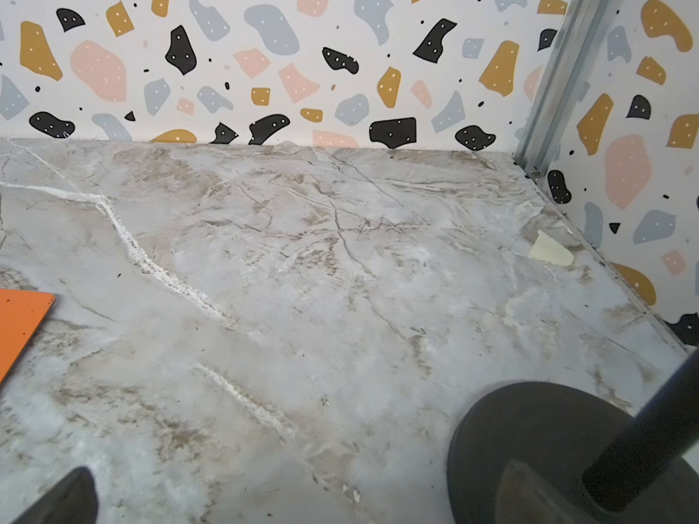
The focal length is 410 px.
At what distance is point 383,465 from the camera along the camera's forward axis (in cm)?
20.2

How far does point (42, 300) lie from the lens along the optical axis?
24.0 cm

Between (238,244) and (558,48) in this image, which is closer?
(238,244)

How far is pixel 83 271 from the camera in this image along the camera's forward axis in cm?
26.7

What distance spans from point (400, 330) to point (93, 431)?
0.180m

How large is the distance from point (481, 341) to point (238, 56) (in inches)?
14.06

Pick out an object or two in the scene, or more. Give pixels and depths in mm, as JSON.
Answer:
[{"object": "small pale scrap", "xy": [548, 252], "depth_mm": 352}]

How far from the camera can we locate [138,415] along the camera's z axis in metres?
0.200

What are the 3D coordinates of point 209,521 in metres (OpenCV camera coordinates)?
(-0.061, 0.104, 0.171)

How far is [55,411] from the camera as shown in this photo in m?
0.194

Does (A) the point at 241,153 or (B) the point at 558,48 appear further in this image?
(B) the point at 558,48

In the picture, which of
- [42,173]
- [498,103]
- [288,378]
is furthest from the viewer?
[498,103]

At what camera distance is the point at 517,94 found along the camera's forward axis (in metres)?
0.490

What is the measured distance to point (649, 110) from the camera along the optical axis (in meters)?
0.391

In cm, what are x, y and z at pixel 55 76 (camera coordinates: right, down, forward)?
(-32.2, -19.0, 40.5)

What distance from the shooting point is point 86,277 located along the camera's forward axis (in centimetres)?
26.4

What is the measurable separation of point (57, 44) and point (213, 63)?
16.2 cm

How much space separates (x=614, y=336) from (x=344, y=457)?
0.198 meters
